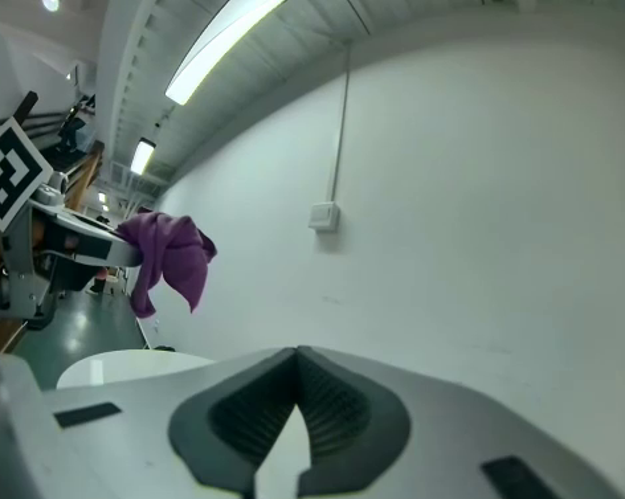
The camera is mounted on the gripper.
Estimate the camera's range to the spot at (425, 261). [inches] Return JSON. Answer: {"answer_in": 18.6}
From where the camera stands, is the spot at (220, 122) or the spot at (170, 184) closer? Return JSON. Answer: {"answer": "spot at (220, 122)"}
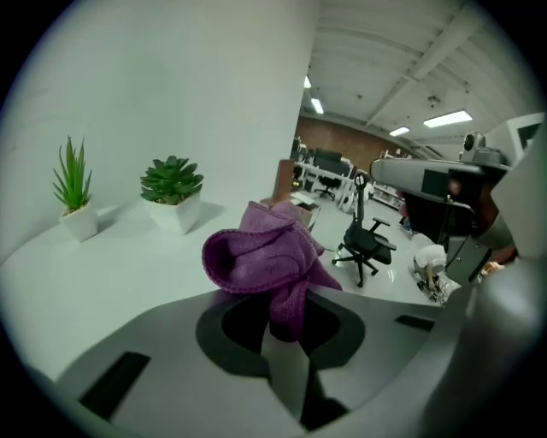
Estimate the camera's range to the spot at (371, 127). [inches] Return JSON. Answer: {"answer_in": 132.8}
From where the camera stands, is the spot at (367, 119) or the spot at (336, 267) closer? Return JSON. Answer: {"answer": "spot at (336, 267)"}
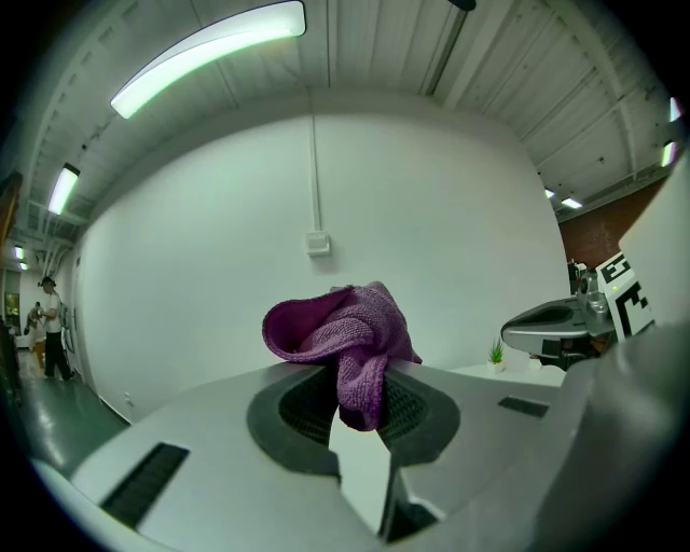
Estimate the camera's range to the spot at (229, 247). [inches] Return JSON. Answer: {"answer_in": 24.9}
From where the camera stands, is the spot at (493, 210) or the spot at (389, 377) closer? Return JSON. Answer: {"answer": "spot at (389, 377)"}
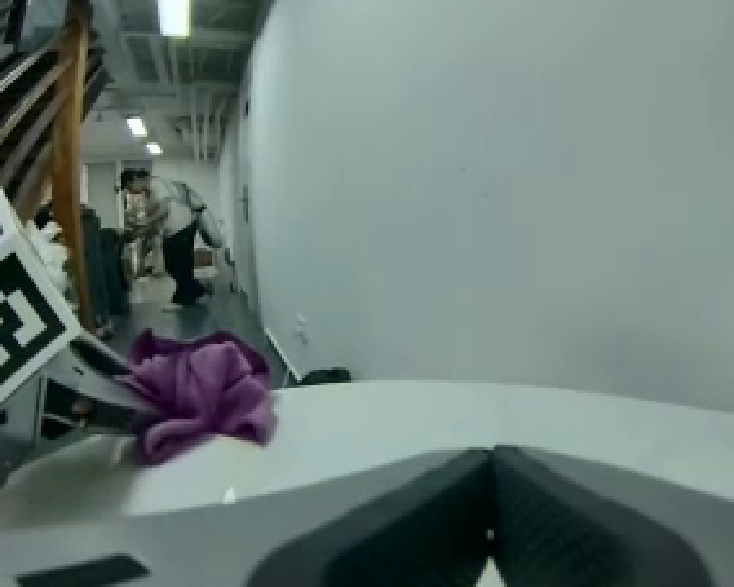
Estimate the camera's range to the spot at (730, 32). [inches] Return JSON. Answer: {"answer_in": 7.2}
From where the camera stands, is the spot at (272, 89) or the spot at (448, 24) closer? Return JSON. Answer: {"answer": "spot at (448, 24)"}
